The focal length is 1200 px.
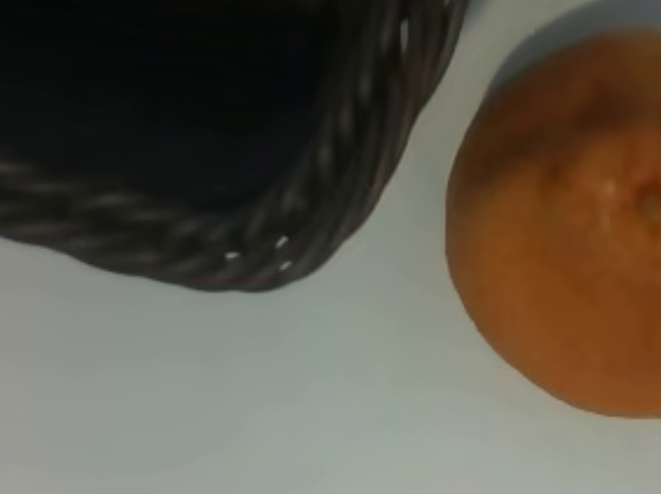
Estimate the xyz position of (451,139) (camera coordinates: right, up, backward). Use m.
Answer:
(0.033, 0.030, -0.326)

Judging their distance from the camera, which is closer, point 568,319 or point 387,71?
point 387,71

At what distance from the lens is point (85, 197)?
253mm

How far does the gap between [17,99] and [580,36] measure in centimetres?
14.3

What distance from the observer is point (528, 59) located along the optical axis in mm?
320

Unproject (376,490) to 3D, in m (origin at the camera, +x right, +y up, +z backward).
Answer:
(0.013, -0.068, -0.340)

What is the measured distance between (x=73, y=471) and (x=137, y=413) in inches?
1.00

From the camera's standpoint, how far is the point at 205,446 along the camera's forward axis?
34.8 cm

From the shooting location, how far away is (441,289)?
1.085 feet

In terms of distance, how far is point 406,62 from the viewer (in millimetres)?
240

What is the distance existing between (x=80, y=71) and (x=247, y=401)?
4.00 inches

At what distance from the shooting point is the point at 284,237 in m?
0.245

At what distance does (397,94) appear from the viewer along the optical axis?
24.1 cm

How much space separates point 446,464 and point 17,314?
129 mm

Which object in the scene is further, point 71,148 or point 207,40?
point 207,40

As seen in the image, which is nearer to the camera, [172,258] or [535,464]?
[172,258]

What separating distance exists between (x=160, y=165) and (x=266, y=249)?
4.1cm

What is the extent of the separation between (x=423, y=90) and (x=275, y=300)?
0.112 meters

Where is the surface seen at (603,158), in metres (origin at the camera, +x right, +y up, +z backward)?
(0.060, 0.020, -0.262)

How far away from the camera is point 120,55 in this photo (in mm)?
339

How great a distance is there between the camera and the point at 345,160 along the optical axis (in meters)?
0.242
